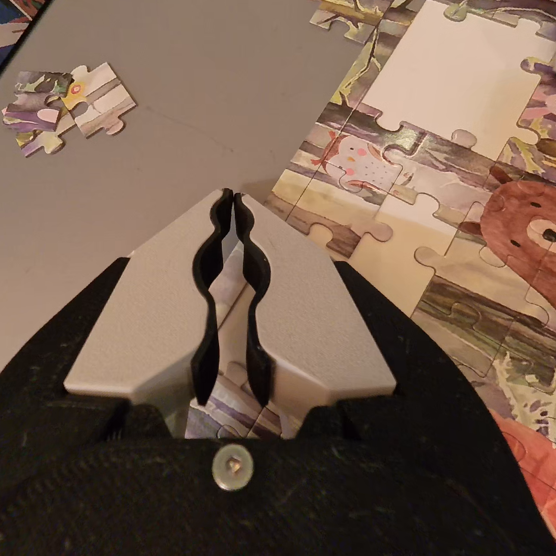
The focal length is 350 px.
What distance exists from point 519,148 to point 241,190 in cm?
12.1

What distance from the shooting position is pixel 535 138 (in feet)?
0.51

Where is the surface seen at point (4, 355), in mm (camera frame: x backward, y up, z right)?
(-148, -34, -123)

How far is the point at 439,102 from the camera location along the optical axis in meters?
0.16

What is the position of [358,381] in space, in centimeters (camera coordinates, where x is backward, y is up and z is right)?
(-7.2, -1.9, 1.5)

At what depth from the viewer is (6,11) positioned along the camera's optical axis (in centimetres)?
15.3

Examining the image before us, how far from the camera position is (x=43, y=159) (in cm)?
15.8

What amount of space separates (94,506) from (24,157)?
179 mm

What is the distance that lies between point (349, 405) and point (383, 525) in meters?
0.02

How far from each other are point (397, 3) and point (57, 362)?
0.21 meters

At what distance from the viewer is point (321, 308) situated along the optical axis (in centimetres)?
8.5

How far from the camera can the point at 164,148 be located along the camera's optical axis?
0.519 feet

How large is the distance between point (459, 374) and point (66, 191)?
0.566 feet

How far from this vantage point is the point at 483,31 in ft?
0.53

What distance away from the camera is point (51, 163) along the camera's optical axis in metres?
0.16

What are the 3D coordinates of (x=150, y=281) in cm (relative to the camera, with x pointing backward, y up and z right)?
(-8.7, 0.0, -3.3)

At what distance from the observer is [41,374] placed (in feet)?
0.21
